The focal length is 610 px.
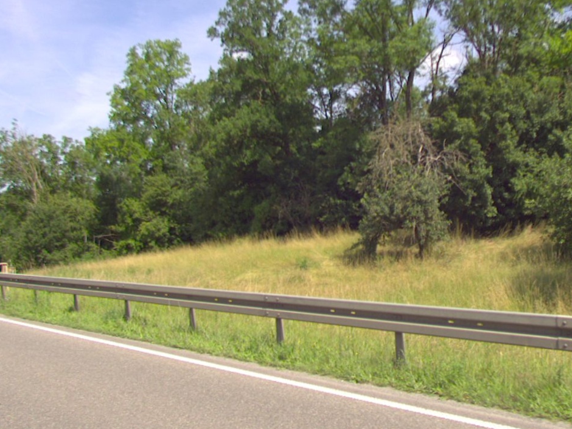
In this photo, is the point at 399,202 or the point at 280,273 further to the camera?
the point at 280,273

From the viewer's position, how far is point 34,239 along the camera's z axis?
6622cm

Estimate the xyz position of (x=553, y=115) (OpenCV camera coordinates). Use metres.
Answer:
(14.22, -5.09, 31.10)

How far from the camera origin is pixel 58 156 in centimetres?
8004

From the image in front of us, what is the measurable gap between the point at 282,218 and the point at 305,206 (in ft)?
7.74

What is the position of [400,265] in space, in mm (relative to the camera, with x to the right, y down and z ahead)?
(5767, 2494, 29979)

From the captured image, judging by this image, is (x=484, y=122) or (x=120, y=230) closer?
(x=484, y=122)

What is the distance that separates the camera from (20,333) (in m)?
10.9

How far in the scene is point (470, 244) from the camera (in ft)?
103

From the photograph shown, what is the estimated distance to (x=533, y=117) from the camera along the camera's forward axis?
105 feet

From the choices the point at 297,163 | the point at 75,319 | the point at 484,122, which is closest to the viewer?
the point at 75,319

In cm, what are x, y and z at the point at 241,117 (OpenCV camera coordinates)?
(-327, -709, 4660)

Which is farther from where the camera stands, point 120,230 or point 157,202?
point 120,230

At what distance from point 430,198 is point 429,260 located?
3408 mm

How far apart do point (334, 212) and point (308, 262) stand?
410 inches

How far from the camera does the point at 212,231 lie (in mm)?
55302

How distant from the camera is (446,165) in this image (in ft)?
114

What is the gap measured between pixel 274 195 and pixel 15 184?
3999 centimetres

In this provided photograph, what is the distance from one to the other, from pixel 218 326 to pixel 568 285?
11.0 metres

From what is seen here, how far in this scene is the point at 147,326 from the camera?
10.5 m

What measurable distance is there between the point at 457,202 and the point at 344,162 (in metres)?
11.9

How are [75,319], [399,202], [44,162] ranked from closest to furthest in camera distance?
[75,319]
[399,202]
[44,162]

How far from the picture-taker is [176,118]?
7397 centimetres
